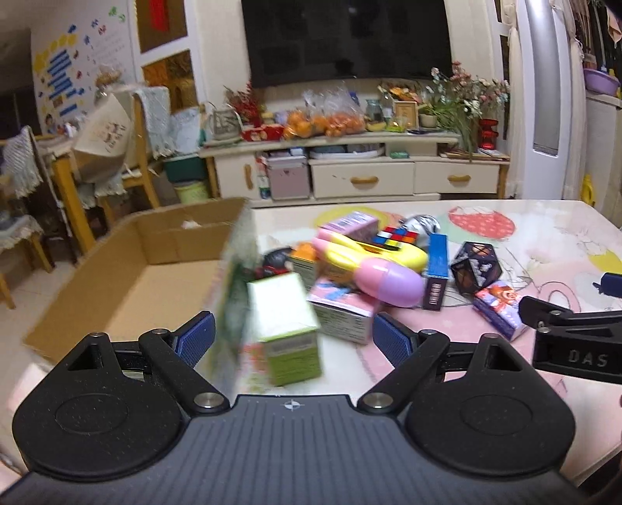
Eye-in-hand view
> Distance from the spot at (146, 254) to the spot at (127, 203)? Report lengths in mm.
approx. 1379 millimetres
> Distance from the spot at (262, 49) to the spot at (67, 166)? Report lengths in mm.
approx. 1205 millimetres
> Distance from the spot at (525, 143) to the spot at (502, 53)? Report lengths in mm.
approx. 514 millimetres
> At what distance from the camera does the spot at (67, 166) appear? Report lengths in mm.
approx. 1143 millimetres
